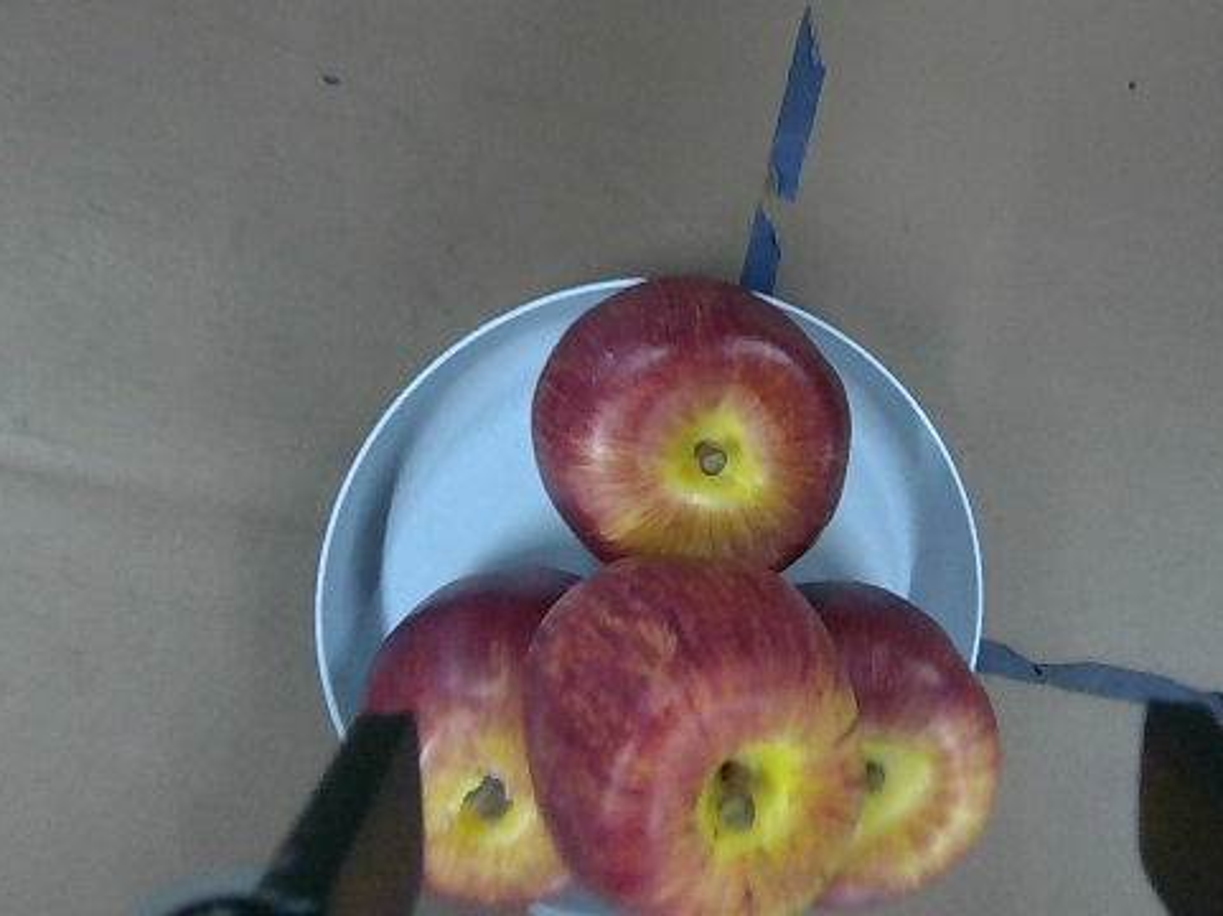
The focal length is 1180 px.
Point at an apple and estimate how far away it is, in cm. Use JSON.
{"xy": [690, 706], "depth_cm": 21.2}
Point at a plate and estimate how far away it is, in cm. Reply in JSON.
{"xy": [441, 502], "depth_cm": 32.9}
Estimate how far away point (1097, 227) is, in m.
0.345
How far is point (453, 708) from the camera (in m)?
0.272
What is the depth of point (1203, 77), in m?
0.345
